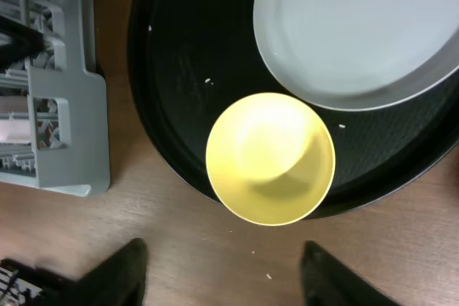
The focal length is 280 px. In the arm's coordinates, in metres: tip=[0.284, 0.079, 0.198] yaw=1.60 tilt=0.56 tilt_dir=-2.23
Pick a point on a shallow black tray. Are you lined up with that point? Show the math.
Shallow black tray: at (191, 36)
Where the gripper would land: (307, 175)
Offset right in the image ≈ -0.140 m
Offset up in the image ≈ 0.149 m
Image right, in the arm's axes = (cos(yaw), sin(yaw)) = (cos(1.60), sin(1.60)) = (-0.029, 1.000)
Image up, in the arm's axes = (-sin(yaw), cos(yaw)) = (-1.000, -0.029)
Move = offset right × image right + offset up × image up = -0.140 × (-0.029, 1.000) + 0.149 × (-1.000, -0.029) = (-0.145, -0.144) m
New position = tip + move = (0.284, 0.079) + (-0.145, -0.144) = (0.139, -0.065) m
Distance to move = √((-0.145)² + (-0.144)²) = 0.204 m
Lined up (within 0.02 m)? 0.204 ≥ 0.02, so no
